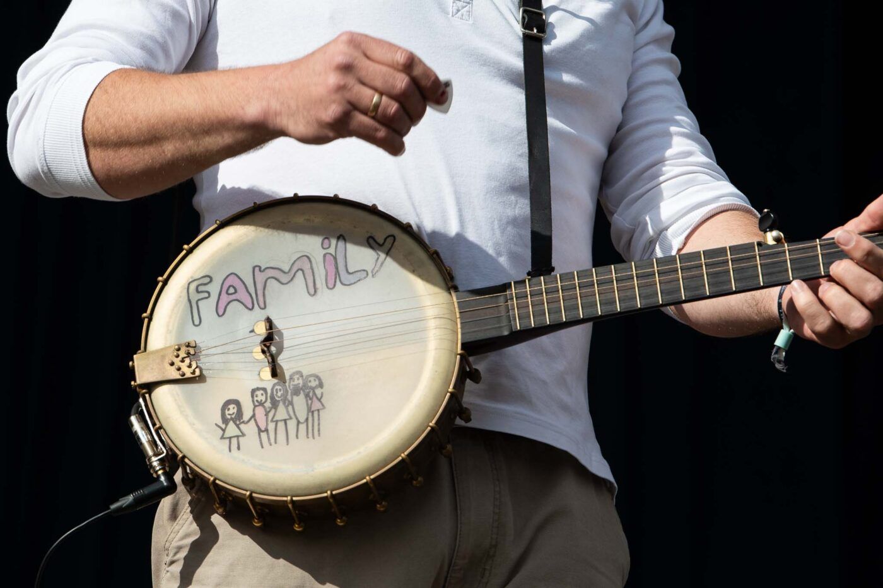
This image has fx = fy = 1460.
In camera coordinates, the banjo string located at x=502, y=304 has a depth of one hundred thirty centimetres.
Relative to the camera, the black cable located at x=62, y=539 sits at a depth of one hundred thirty-six centimetres.
